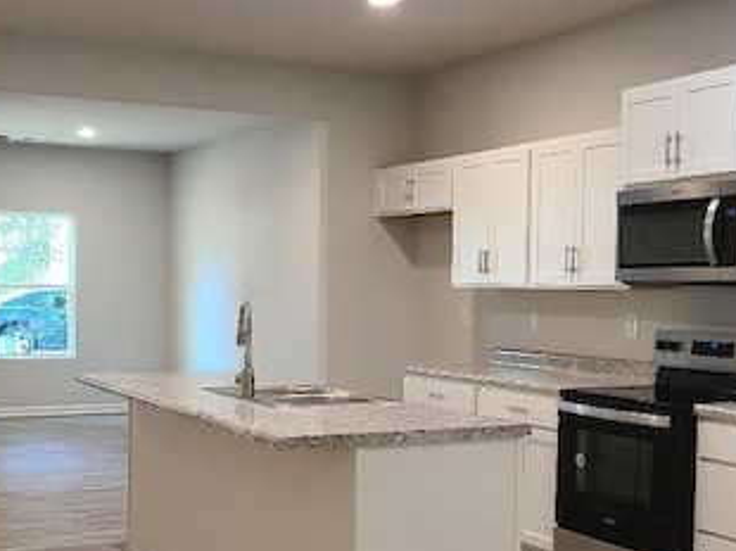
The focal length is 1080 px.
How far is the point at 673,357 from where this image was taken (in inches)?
194

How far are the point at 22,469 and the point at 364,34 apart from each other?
3.82 m

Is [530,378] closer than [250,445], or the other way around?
[250,445]

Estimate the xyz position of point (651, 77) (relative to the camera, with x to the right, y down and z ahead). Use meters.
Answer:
(1.34, -0.94, 5.27)

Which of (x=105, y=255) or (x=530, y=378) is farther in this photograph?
(x=105, y=255)

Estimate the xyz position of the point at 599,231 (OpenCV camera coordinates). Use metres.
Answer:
(1.07, -0.20, 5.11)

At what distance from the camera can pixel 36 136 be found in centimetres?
947

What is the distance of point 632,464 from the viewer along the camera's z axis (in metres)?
4.25

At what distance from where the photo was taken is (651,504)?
416cm

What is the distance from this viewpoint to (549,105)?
19.5ft

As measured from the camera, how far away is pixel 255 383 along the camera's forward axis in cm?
436

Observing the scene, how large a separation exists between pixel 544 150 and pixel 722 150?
4.01ft

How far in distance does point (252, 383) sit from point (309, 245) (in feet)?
10.7

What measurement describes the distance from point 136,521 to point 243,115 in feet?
9.10

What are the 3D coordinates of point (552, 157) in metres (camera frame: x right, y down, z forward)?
(0.90, -0.57, 5.39)

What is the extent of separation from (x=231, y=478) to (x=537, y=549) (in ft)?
5.80

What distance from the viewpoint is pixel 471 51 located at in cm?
635

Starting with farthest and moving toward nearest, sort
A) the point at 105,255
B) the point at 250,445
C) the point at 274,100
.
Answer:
1. the point at 105,255
2. the point at 274,100
3. the point at 250,445

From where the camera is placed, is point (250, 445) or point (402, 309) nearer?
point (250, 445)

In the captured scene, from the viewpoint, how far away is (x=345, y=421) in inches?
129

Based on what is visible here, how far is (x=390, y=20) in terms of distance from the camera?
563cm

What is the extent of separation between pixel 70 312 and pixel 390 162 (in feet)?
15.3

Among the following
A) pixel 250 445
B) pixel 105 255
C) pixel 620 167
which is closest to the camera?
pixel 250 445
